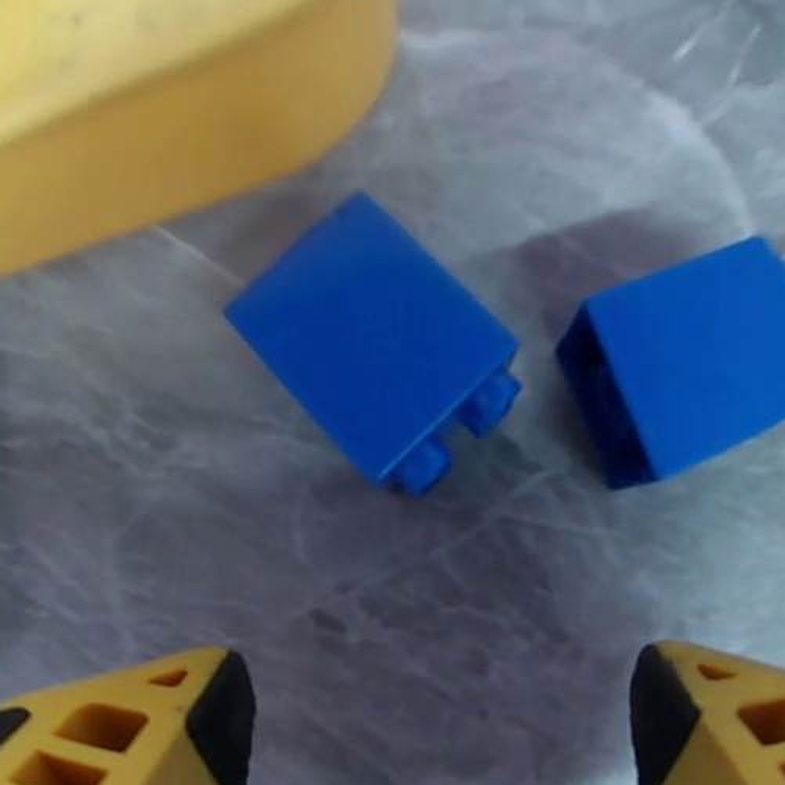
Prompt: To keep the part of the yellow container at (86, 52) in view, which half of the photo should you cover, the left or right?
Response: Right

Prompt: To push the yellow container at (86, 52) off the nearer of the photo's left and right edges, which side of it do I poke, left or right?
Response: Right

